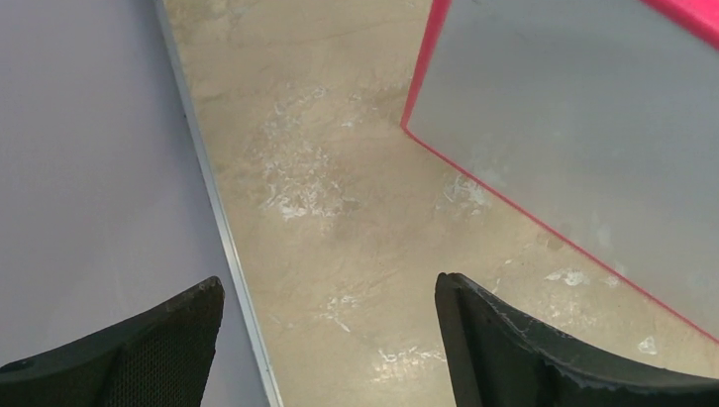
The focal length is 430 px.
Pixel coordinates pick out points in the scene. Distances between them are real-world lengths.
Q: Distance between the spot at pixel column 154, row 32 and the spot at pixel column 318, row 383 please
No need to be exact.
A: 14 in
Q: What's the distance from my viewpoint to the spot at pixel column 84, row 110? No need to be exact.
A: 11 in
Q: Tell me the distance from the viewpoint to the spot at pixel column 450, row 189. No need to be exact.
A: 15 in
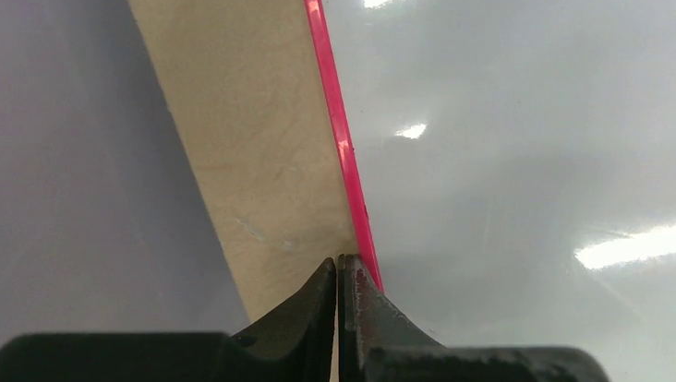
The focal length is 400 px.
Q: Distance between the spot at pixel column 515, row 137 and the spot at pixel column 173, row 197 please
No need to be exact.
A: 5 in
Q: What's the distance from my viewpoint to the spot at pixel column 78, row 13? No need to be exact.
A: 6 in
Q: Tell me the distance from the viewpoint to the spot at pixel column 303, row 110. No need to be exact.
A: 6 in
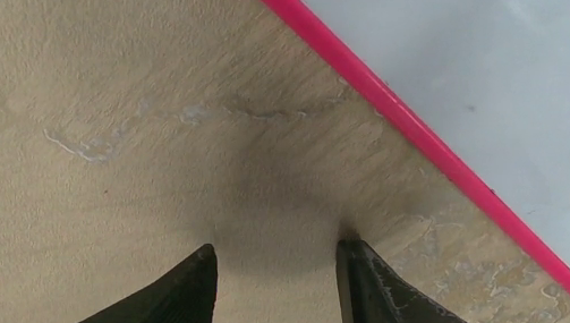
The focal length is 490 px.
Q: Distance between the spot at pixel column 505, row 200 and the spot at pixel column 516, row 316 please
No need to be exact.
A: 2 in
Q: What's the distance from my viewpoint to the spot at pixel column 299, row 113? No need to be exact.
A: 5 in
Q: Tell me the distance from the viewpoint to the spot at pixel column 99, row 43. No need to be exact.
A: 4 in
